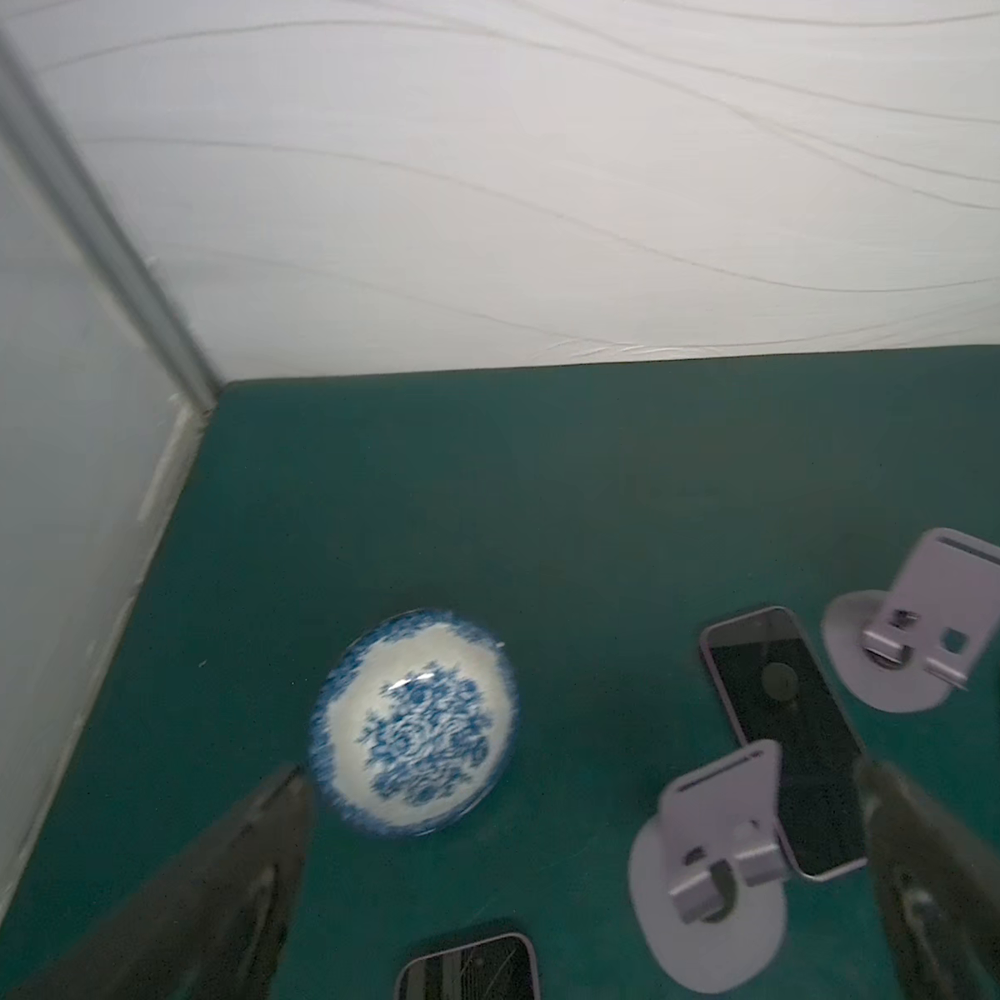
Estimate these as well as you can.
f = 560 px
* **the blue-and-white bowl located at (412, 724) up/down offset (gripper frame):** down 8.0 in
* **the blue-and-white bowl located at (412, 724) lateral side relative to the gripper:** left
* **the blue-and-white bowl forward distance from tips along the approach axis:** 7.5 in
